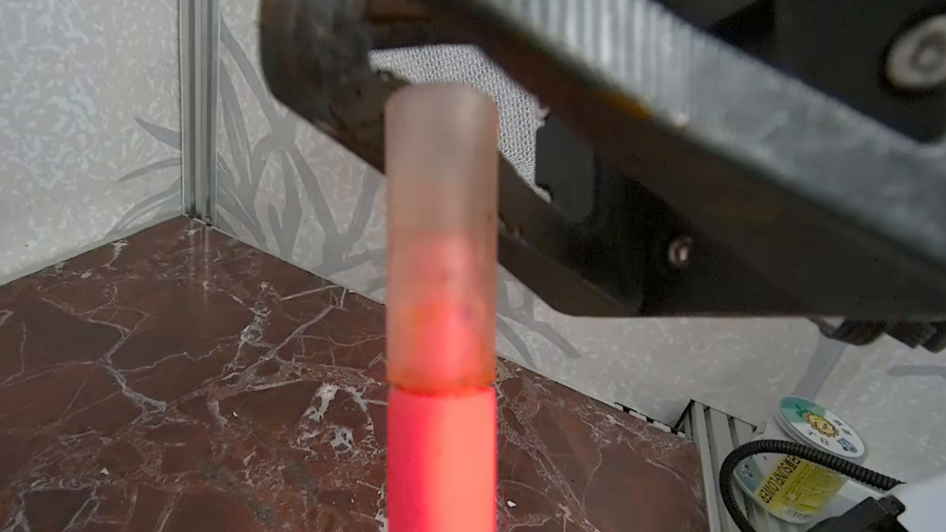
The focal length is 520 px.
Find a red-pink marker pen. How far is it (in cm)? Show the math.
Location: (427, 529)
Opposite edges: (387, 436), (495, 436)
Apparent span = 495 - 387 = 108 px
Real span: about 1.4 cm
Depth = focal length * real span / apparent span = 520 * 1.4 / 108 = 6.7 cm
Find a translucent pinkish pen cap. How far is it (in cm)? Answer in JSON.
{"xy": [453, 321], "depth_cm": 6.4}
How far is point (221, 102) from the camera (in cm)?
70.1
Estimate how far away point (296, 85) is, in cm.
7.0
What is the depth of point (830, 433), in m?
0.495
